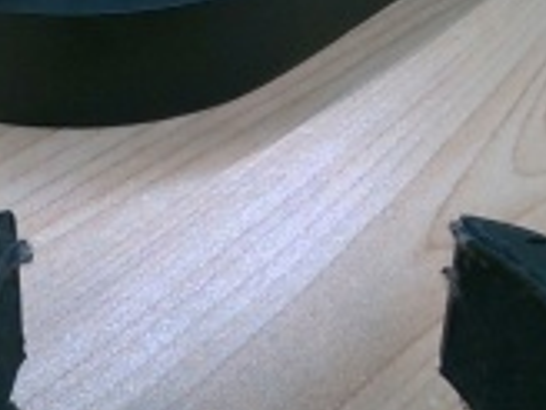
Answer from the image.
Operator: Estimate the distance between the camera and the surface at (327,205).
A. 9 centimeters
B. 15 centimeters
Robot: B.
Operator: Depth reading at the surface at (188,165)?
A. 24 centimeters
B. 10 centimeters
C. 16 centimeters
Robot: C.
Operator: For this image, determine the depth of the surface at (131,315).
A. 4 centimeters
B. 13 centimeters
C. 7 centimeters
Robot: B.
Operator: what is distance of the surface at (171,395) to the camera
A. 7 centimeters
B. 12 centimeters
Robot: B.
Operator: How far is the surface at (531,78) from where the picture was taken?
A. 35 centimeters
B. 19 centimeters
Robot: B.
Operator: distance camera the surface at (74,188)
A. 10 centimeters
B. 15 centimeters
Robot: B.
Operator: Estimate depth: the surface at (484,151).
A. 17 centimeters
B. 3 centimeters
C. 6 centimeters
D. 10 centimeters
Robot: A.
